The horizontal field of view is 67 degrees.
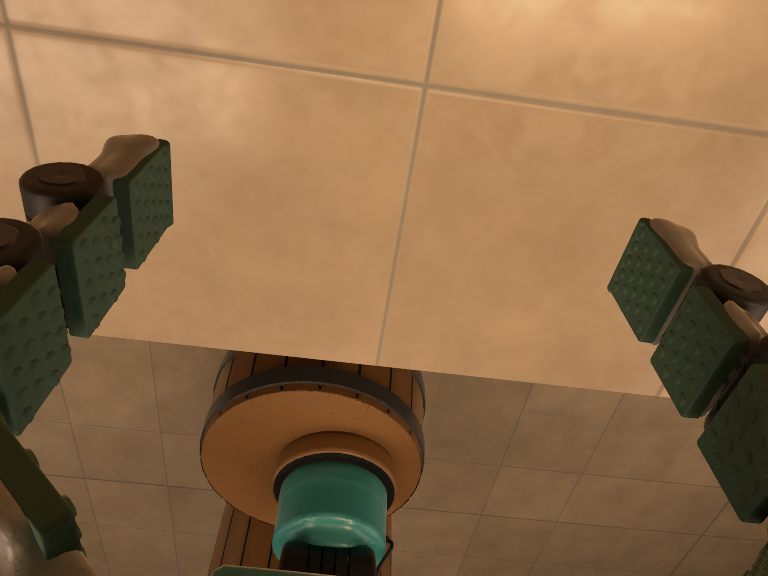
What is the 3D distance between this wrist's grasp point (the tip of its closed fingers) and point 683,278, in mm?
66

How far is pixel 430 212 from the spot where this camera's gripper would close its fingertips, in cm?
35.0

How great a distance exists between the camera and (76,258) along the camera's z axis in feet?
0.329

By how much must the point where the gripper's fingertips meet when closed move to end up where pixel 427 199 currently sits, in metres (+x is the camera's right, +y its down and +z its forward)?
(0.031, -0.056, 0.338)

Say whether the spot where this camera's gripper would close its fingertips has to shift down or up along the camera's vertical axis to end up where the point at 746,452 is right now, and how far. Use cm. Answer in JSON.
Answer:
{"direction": "down", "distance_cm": 4.6}

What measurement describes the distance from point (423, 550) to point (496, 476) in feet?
1.801

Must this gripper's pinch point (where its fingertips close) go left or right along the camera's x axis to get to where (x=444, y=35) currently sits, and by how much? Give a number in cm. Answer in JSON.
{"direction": "right", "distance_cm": 3.8}

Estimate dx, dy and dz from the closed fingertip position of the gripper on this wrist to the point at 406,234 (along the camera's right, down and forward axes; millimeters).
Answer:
(14, -29, 358)

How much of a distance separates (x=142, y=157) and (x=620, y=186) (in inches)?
17.01

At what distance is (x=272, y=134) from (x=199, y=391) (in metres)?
1.588

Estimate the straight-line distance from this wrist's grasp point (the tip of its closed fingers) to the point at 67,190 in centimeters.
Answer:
7.6

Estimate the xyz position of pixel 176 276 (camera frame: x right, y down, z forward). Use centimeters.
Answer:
(-19.0, -1.1, 53.5)

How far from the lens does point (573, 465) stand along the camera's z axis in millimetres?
2082

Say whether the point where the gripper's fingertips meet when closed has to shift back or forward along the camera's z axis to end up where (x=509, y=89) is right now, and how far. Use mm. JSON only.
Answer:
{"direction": "forward", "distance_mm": 285}

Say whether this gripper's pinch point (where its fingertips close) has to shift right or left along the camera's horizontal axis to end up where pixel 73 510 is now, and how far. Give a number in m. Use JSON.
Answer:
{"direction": "left", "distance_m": 0.039}

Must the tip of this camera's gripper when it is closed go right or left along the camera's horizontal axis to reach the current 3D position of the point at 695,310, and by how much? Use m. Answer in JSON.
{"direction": "right", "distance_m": 0.059}

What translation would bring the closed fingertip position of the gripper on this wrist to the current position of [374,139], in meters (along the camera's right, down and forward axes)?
(-0.013, -0.099, 0.308)

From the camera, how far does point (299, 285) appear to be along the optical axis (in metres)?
0.539

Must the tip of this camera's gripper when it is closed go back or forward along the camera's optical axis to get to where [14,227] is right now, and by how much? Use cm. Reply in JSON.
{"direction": "back", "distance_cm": 5.2}

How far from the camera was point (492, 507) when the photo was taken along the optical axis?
2.232 meters
